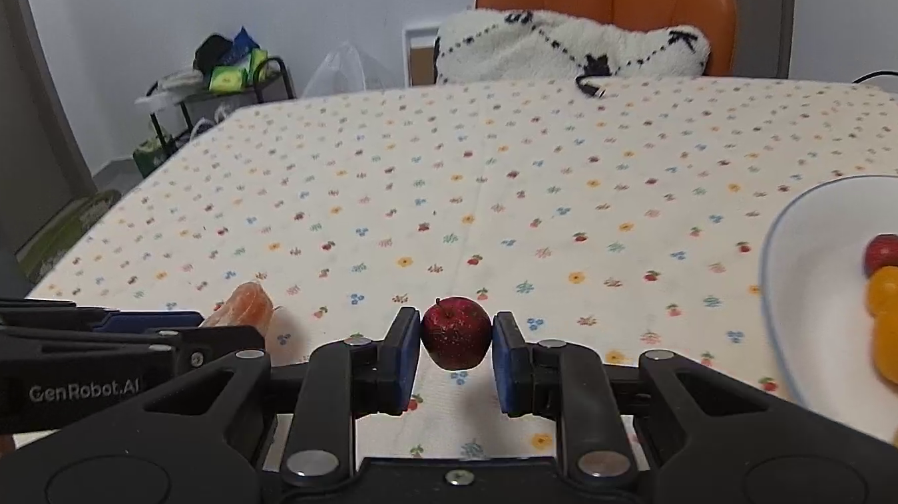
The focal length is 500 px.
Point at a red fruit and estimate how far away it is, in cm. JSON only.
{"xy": [454, 334], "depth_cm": 12.3}
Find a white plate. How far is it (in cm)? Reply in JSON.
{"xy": [813, 283], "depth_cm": 17.3}
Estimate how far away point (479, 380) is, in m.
0.188
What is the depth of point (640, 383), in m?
0.083
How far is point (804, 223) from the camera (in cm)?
18.4
